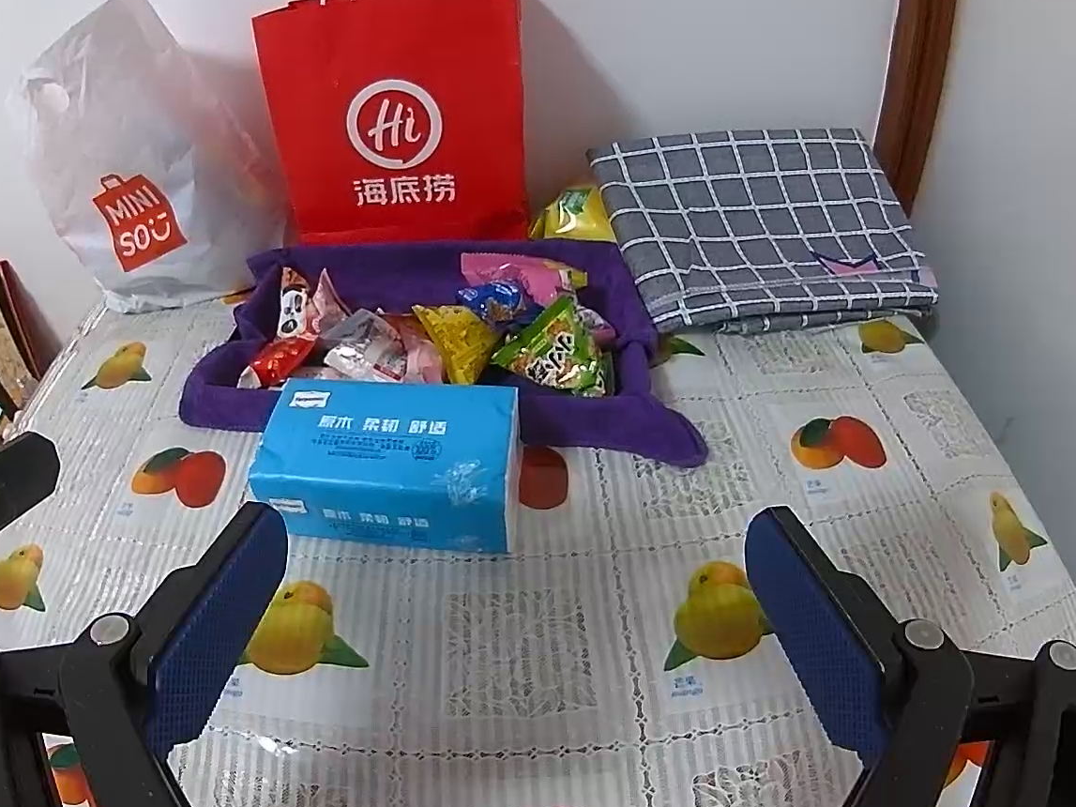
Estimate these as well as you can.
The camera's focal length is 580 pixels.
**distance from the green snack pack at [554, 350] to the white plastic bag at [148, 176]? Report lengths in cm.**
39.6

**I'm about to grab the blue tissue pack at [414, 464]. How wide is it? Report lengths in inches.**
3.8

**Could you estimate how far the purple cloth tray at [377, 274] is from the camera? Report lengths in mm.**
543

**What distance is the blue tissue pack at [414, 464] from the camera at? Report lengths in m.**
0.309

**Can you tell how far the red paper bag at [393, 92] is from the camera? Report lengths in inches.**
17.6

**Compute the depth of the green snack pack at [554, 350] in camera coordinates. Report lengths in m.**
0.402

